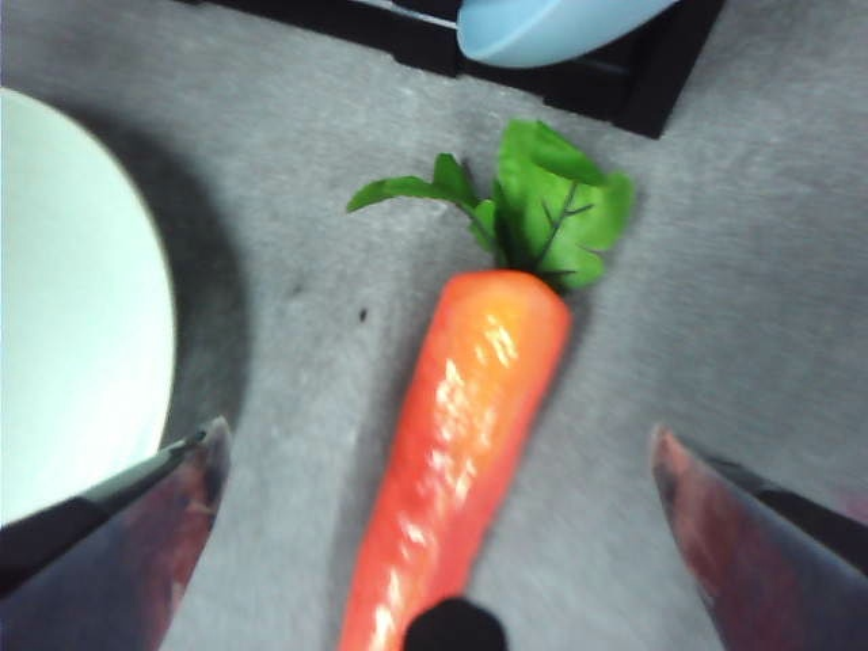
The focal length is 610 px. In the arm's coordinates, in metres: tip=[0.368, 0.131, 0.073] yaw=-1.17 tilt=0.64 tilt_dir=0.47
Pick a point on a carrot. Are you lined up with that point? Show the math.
Carrot: at (468, 408)
Going straight down, the gripper lands at: (448, 449)
Error right in the picture: about 0.005 m
Error up in the picture: about 0.010 m
Picture right, in the arm's axes = (cos(yaw), sin(yaw)) = (cos(-1.17), sin(-1.17)) = (0.390, -0.921)
Picture up, in the arm's axes = (-sin(yaw), cos(yaw)) = (0.921, 0.390)
Move = error right * picture right + error up * picture up = 0.005 * (0.390, -0.921) + 0.010 * (0.921, 0.390) = (0.011, -0.001) m
Target = tip + move = (0.368, 0.131) + (0.011, -0.001) = (0.379, 0.130) m
Distance to move = sqrt(0.011^2 + (-0.001)^2) = 0.011 m
Lined up (within 0.02 m)? 0.011 < 0.02, so yes
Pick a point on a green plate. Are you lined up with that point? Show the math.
Green plate: at (68, 300)
Going straight down, the gripper lands at: (448, 449)
Error right in the picture: about -0.131 m
Error up in the picture: about 0.051 m
Picture right, in the arm's axes = (cos(yaw), sin(yaw)) = (cos(-1.17), sin(-1.17)) = (0.390, -0.921)
Picture up, in the arm's axes = (-sin(yaw), cos(yaw)) = (0.921, 0.390)
Move = error right * picture right + error up * picture up = -0.131 * (0.390, -0.921) + 0.051 * (0.921, 0.390) = (-0.004, 0.141) m
Target = tip + move = (0.368, 0.131) + (-0.004, 0.141) = (0.364, 0.272) m
Distance to move = sqrt((-0.004)^2 + 0.141^2) = 0.141 m
Lined up (within 0.02 m)? 0.141 >= 0.02, so no
